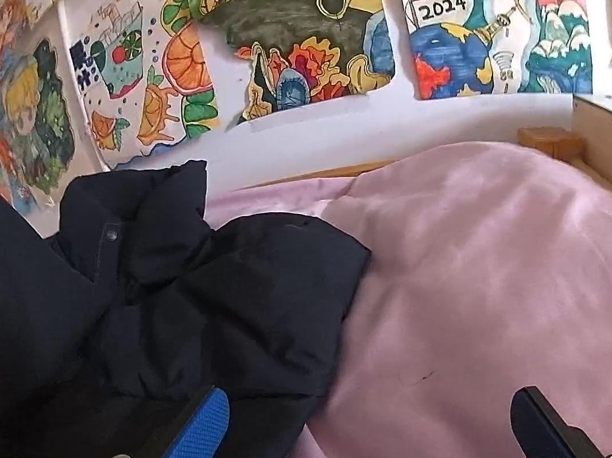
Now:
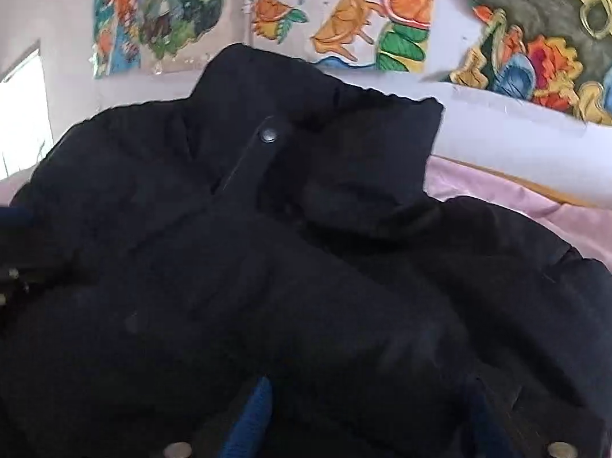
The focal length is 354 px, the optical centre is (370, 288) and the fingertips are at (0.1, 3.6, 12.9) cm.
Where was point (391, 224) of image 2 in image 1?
[185, 264]
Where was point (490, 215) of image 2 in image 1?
[237, 225]
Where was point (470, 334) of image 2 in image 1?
[206, 317]
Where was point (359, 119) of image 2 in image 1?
[151, 198]
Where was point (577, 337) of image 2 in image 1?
[258, 293]
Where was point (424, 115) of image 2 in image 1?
[187, 176]
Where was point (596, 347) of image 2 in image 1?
[274, 294]
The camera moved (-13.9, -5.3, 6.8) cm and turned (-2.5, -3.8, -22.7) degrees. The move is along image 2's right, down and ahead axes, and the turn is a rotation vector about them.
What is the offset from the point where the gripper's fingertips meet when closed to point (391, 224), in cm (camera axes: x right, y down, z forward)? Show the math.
Same point in image 1: (185, 264)
Lens distortion: too large to triangulate
Depth by eye ≈ 23.2 cm
Right of the camera = (x - centre x) · depth / focal length = (391 - 370) · 23.2 / 354 = 1.4 cm
Down from the camera = (y - centre y) · depth / focal length = (224 - 288) · 23.2 / 354 = -4.2 cm
Offset = (right, down, depth) - fingertips = (1.4, -4.2, 23.2) - (0.1, 3.6, 12.9) = (1.3, -7.8, 10.3) cm
Would closing now pinch that exact spot? no
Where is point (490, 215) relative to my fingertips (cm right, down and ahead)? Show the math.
Same point in image 1: (237, 225)
Lens distortion: too large to triangulate
Depth by eye ≈ 21.4 cm
Right of the camera ≈ 7.7 cm
Down from the camera ≈ -4.7 cm
Offset = (right, down, depth) - fingertips = (7.7, -4.7, 21.4) - (0.1, 3.6, 12.9) = (7.6, -8.3, 8.5) cm
Would closing now pinch that exact spot? no
